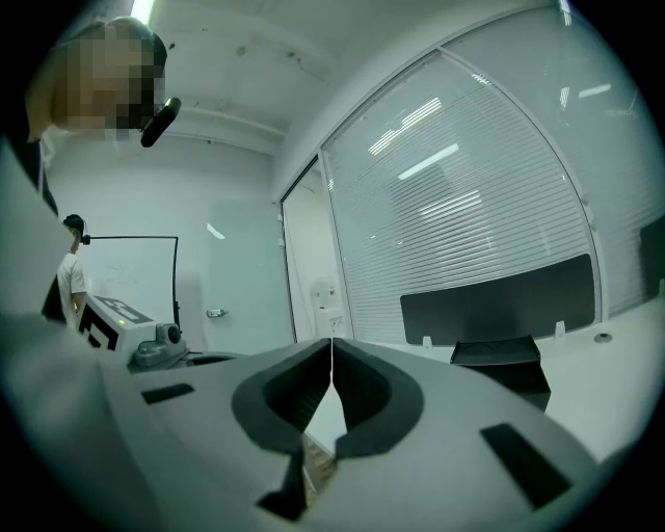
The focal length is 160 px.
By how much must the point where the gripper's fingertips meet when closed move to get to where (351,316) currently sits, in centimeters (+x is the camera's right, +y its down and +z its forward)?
(14.2, 28.9, 86.6)

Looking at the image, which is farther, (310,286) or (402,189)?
(310,286)

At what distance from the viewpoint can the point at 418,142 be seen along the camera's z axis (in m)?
0.629

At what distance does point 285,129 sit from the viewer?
76.15 inches

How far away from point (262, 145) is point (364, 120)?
6.311 feet

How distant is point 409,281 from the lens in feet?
2.281

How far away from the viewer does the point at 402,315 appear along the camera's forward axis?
687 millimetres

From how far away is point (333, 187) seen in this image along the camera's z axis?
1141 millimetres

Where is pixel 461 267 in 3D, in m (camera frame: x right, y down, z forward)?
(0.525, 0.017, 0.521)

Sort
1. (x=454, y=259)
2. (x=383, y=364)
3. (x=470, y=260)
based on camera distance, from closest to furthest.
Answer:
(x=383, y=364) → (x=470, y=260) → (x=454, y=259)

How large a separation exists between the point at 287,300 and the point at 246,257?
2.221 feet

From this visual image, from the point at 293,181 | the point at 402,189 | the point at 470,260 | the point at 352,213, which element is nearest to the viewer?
the point at 470,260

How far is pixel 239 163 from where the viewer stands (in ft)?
6.097

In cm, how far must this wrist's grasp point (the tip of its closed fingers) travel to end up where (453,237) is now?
69.5

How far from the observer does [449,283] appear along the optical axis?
0.556 metres

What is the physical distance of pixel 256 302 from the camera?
158.4 centimetres

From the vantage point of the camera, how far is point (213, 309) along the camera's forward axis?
54.15 inches

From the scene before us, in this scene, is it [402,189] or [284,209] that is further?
[284,209]

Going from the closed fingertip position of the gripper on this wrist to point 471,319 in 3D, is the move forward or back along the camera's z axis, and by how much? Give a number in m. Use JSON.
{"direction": "forward", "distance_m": 0.350}

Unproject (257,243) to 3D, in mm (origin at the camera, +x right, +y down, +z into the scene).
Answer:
(-861, -229, 1735)

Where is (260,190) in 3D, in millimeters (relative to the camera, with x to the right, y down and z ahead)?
(-952, -983, 1912)

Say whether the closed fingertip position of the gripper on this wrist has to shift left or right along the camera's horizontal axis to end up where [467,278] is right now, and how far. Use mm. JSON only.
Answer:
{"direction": "right", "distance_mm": 544}

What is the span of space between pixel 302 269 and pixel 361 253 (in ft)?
3.209

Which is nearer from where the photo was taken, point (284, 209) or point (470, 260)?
point (470, 260)

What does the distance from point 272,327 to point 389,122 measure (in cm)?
205.7

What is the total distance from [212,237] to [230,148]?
1.522 meters

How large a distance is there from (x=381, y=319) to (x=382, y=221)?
1.745ft
